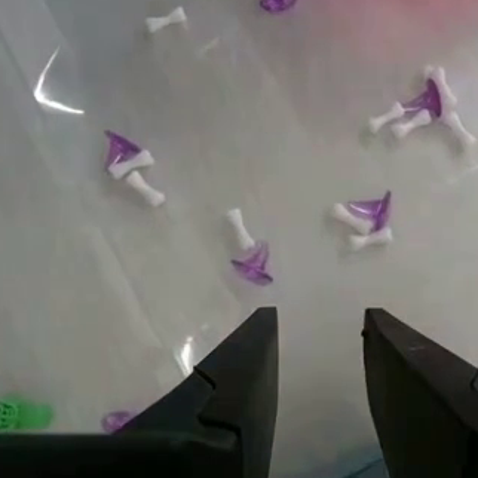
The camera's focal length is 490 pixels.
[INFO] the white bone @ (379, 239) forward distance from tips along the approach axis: 0.16 meters.
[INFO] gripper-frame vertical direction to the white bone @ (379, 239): Down.
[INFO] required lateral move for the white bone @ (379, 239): Right.
